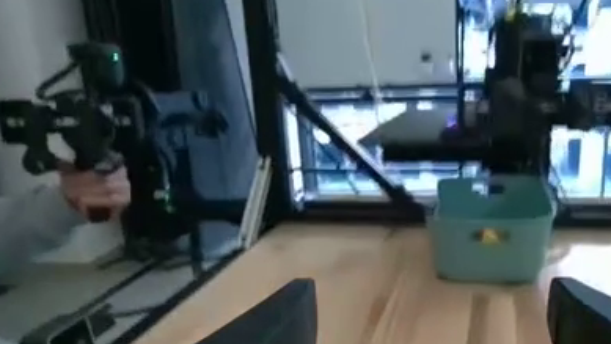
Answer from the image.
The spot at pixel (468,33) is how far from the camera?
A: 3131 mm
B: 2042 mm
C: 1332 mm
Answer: A
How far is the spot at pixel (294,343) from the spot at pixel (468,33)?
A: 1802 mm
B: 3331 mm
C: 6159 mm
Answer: B
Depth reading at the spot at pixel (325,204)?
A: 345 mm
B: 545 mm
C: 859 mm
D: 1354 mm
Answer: C
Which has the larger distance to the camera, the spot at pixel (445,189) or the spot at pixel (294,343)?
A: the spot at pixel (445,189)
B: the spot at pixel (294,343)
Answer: A
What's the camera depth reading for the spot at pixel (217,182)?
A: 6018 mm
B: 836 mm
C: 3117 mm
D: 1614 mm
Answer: C
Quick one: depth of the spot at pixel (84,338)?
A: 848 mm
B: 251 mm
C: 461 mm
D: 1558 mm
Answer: C
